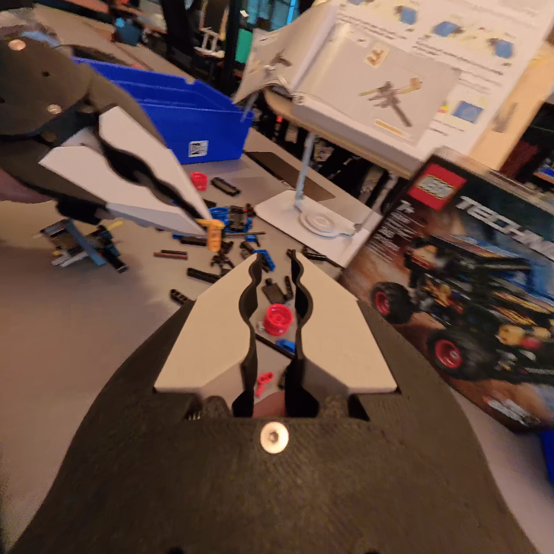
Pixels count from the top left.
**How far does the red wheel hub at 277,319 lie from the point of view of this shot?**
around 26.0cm

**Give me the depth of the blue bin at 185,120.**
around 40.9cm

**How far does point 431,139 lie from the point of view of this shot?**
around 29.7cm

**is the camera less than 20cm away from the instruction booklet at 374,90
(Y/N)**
N

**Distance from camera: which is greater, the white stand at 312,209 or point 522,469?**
the white stand at 312,209

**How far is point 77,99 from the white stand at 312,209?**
around 39.0cm

